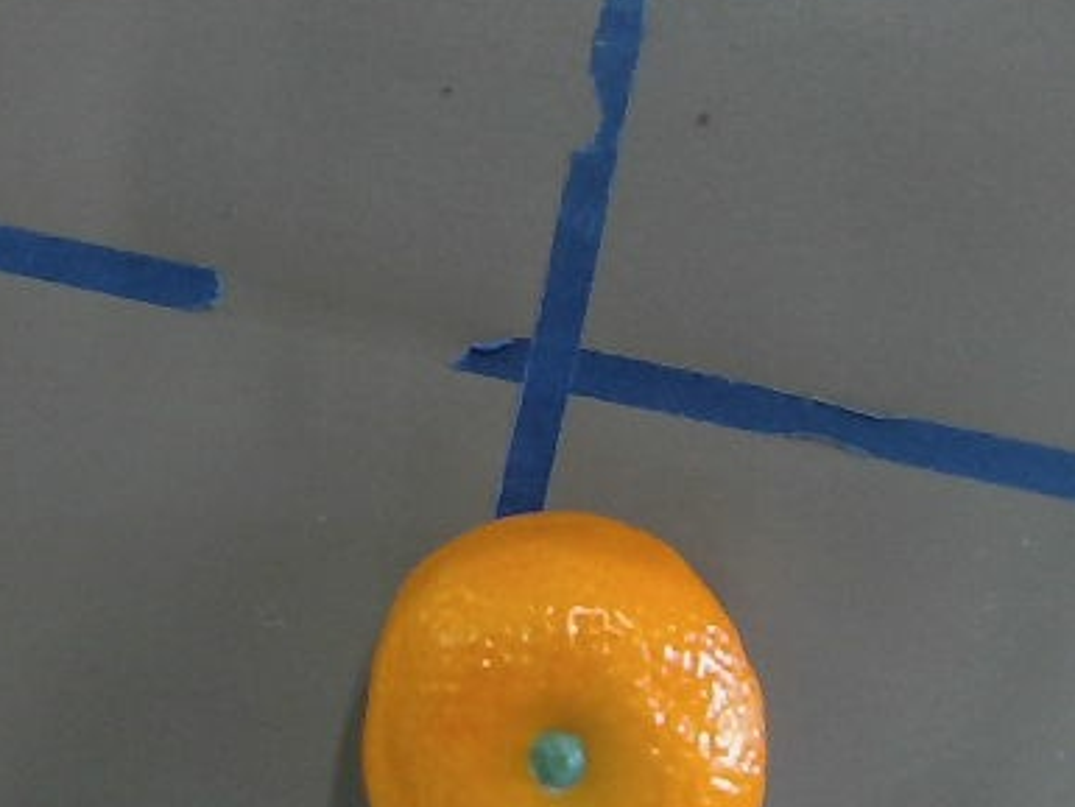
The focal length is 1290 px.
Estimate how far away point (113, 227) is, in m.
0.28
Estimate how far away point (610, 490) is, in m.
0.27
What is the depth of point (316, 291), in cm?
27.5
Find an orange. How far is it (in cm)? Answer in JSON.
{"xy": [565, 724], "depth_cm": 21.3}
